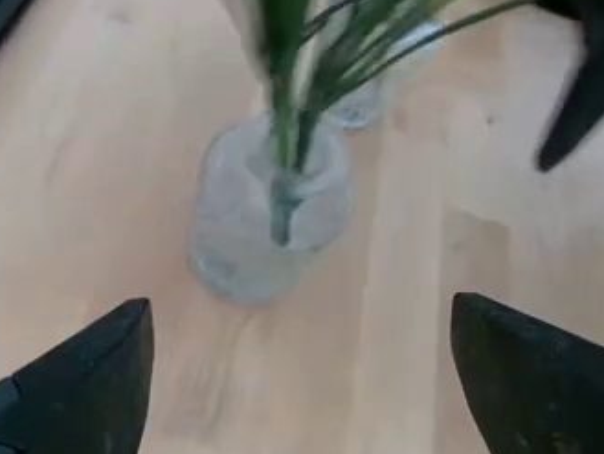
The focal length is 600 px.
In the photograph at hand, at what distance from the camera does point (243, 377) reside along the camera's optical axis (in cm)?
29.8

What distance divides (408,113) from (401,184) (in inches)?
2.64

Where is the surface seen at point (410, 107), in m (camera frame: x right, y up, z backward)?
(0.077, 0.087, -0.438)

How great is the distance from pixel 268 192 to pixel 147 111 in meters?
0.139

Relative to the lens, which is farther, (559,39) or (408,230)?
(559,39)

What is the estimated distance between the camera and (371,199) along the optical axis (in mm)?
383

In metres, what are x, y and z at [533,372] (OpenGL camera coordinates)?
(0.031, -0.020, -0.085)

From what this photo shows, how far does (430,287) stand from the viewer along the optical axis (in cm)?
36.3

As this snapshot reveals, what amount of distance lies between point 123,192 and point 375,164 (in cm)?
16.6

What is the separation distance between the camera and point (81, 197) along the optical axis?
0.316 metres

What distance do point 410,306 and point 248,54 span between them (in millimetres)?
203

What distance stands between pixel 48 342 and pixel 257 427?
108mm

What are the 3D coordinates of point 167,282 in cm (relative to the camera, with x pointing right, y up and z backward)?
(-7.1, -2.9, -31.0)

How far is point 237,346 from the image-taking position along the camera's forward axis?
1.003 ft

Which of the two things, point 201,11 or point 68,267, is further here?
point 201,11

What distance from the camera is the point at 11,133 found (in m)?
0.320

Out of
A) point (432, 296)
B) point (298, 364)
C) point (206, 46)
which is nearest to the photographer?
point (298, 364)

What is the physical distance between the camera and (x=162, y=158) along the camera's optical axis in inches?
13.64

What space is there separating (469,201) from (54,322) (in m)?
0.273

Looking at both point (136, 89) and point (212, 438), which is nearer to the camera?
point (212, 438)

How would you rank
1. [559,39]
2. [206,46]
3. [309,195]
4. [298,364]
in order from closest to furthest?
[309,195] → [298,364] → [206,46] → [559,39]

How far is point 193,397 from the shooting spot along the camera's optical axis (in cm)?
28.5

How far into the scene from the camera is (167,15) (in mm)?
405
